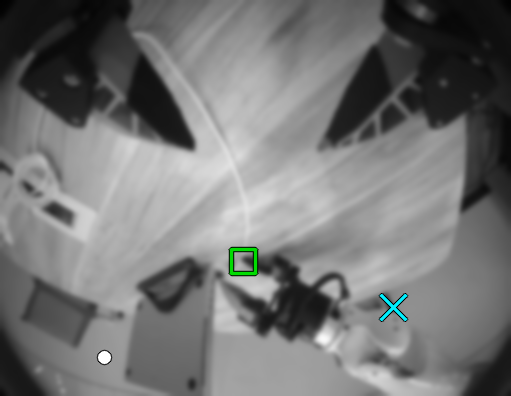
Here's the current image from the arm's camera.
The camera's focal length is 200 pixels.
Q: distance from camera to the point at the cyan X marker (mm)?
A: 1177 millimeters.
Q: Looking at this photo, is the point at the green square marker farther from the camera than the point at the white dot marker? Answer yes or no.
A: No.
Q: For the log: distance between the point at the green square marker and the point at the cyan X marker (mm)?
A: 1387 millimeters.
